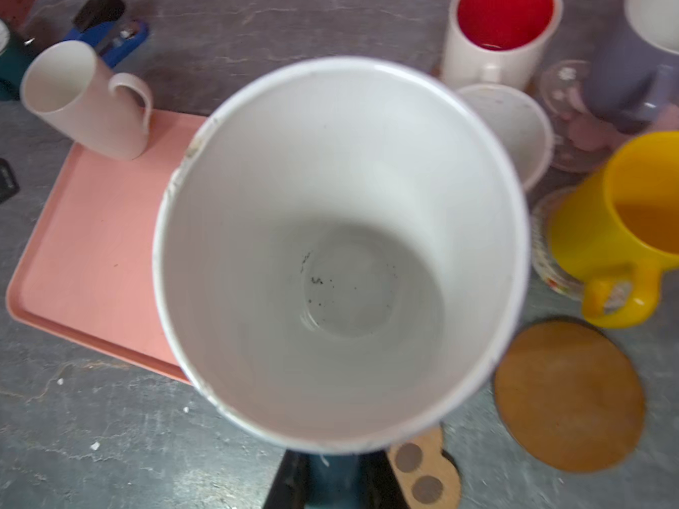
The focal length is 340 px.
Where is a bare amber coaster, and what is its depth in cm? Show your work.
Location: (567, 382)
Edges: (521, 446), (618, 349)
Span in pixels = √((618 - 521)² + (446 - 349)²) = 137 px
True span ≈ 10.9 cm
Depth = focal length × true span / span in pixels = 340 × 10.9 / 137 = 27.1 cm
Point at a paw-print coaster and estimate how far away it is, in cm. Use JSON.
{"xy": [429, 481], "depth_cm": 28.2}
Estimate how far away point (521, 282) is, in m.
0.063
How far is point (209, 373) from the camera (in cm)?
7.4
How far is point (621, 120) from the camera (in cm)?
31.5
